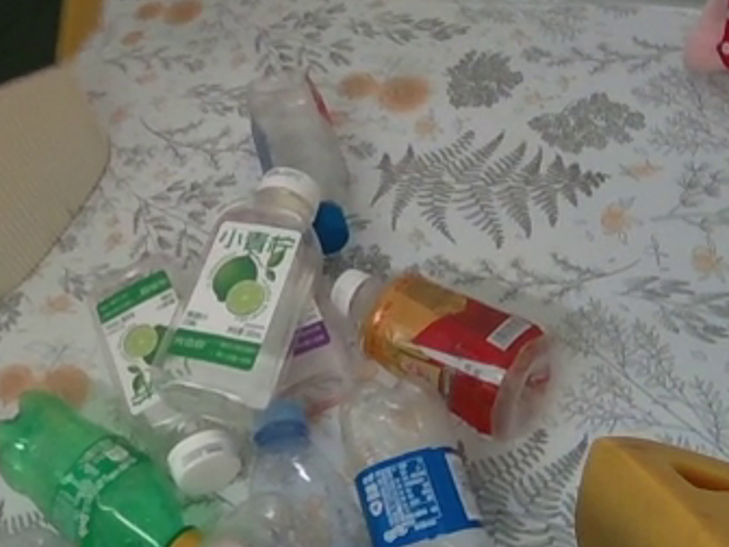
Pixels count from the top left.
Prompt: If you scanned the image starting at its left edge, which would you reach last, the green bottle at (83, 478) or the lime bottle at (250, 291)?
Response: The lime bottle.

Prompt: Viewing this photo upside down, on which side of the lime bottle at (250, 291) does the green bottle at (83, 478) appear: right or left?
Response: Right.

